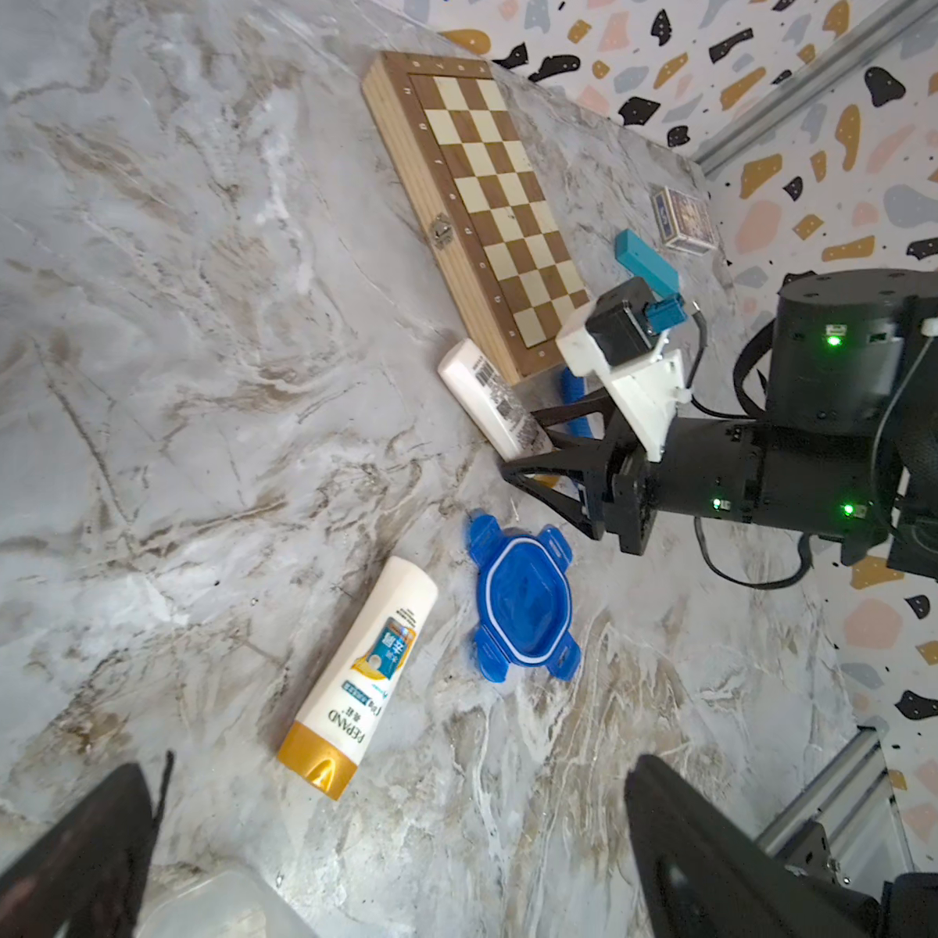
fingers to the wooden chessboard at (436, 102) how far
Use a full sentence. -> The Euclidean distance from the gripper fingertips to the wooden chessboard is 44.1 cm.
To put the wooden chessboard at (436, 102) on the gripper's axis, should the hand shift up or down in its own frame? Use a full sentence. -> In the gripper's frame, pointing straight at the wooden chessboard at (436, 102) requires the gripper to move up.
